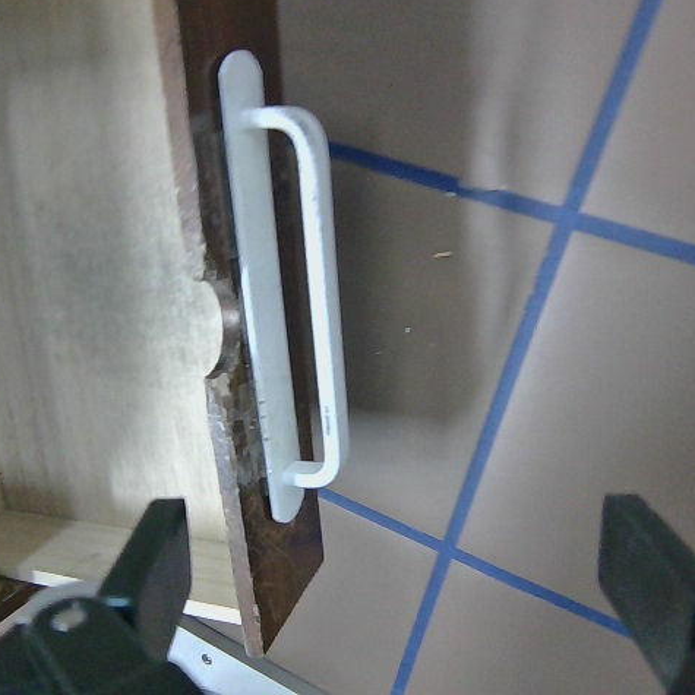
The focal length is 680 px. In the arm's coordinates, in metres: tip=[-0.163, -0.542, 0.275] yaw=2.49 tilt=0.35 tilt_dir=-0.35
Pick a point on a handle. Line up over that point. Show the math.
Handle: at (246, 117)
Where the gripper would land: (522, 278)
Gap right in the picture: about -0.092 m
Gap up in the picture: about 0.088 m
Picture right, in the arm's axes = (cos(yaw), sin(yaw)) = (cos(2.49), sin(2.49)) = (-0.795, 0.606)
Picture up, in the arm's axes = (-sin(yaw), cos(yaw)) = (-0.606, -0.795)
Move = gap right * picture right + gap up * picture up = -0.092 * (-0.795, 0.606) + 0.088 * (-0.606, -0.795) = (0.020, -0.126) m
Target = tip + move = (-0.163, -0.542) + (0.020, -0.126) = (-0.143, -0.668) m
Length of the move = sqrt(0.020^2 + (-0.126)^2) = 0.128 m
Already lined up (within 0.02 m)? 0.128 >= 0.02, so no
